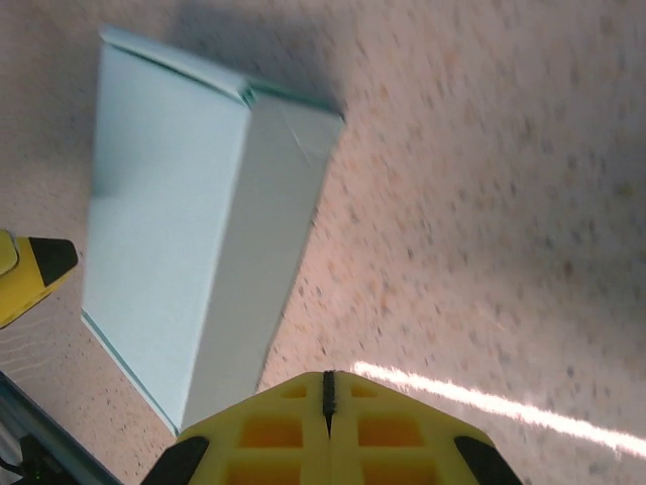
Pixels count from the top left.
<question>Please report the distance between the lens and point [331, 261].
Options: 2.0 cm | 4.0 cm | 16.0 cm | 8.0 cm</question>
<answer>16.0 cm</answer>
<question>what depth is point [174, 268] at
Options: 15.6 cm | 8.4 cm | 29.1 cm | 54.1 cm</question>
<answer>15.6 cm</answer>
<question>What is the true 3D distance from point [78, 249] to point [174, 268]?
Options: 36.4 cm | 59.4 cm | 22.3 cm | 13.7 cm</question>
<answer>22.3 cm</answer>
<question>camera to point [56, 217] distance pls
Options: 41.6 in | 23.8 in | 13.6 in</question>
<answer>13.6 in</answer>
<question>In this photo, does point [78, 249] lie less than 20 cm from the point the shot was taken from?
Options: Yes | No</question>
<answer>No</answer>
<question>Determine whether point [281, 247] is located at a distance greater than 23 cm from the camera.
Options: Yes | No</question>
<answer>No</answer>
